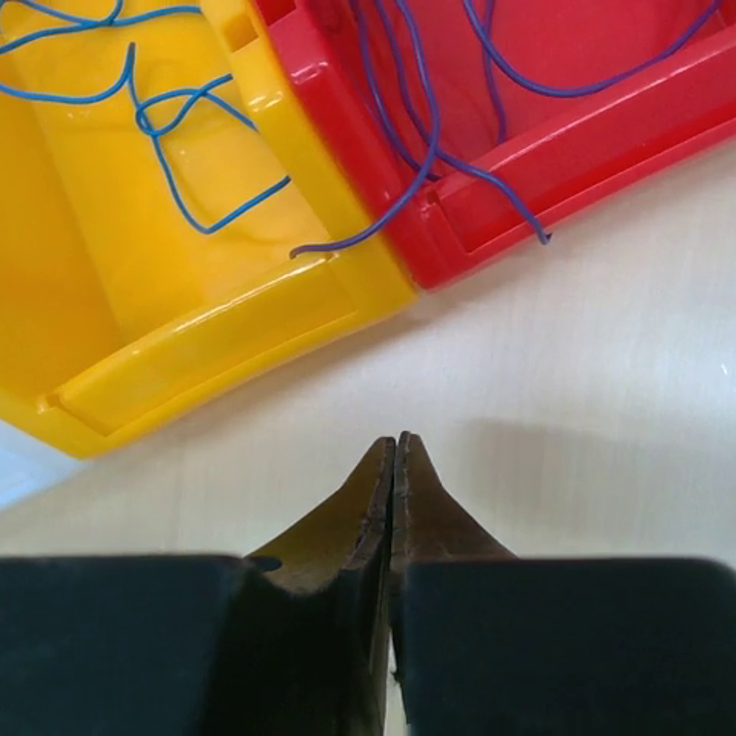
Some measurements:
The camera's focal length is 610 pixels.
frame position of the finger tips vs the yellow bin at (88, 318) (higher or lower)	lower
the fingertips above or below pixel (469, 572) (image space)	above
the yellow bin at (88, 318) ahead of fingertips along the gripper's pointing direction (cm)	7
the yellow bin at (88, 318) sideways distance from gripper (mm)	left 109
